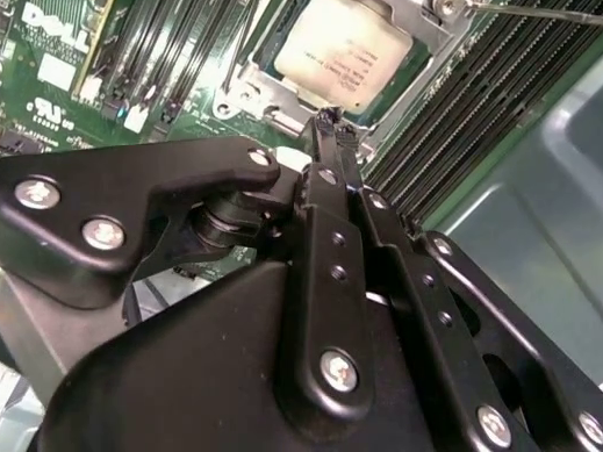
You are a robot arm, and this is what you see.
[request] Is the dull silver-grey square cpu narrower than a width of 10cm? Yes or no?
[reply] yes
[request] In the wrist camera image, does the thin steel locking lever need to be moved right or left to be at the dull silver-grey square cpu?
[reply] left
